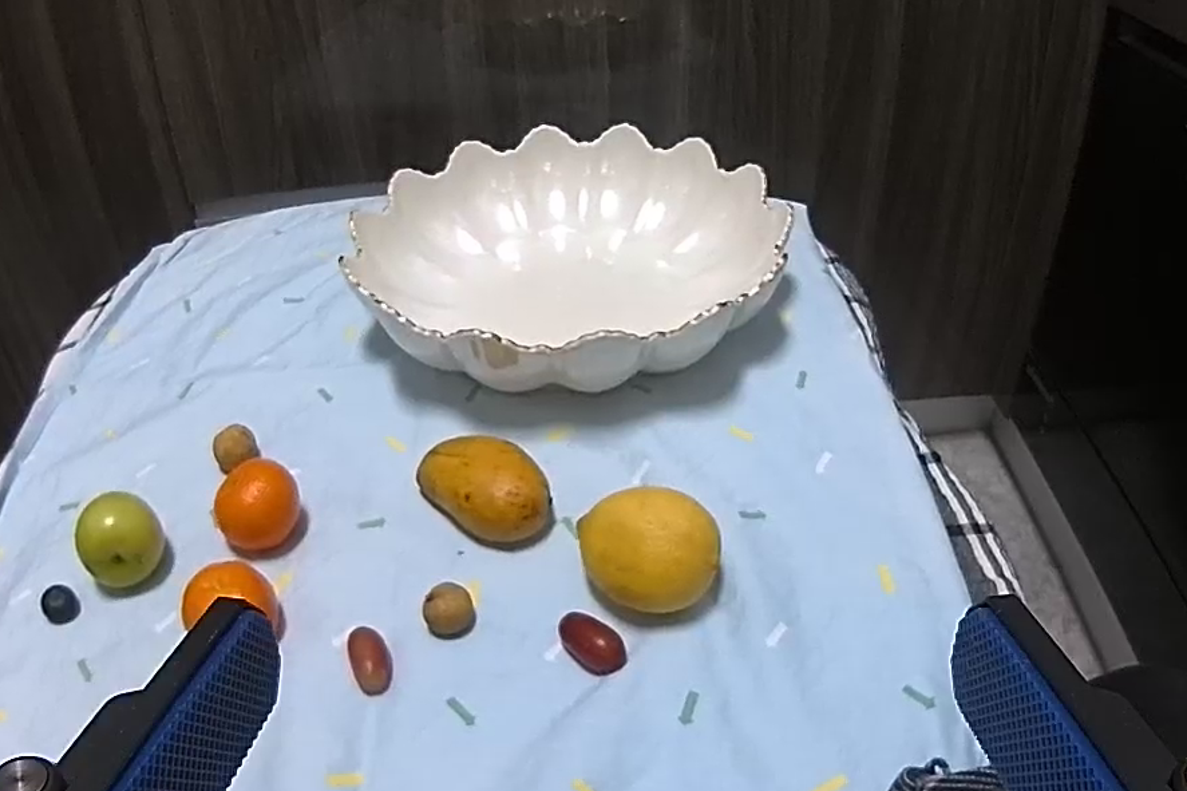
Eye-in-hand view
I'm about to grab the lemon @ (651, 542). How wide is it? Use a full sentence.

From the image, the width of the lemon @ (651, 542) is estimated at 5.8 cm.

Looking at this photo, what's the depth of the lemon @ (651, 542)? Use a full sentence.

The depth at the lemon @ (651, 542) is 33.1 cm.

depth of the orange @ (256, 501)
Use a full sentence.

The picture puts the orange @ (256, 501) at a depth of 37.2 cm.

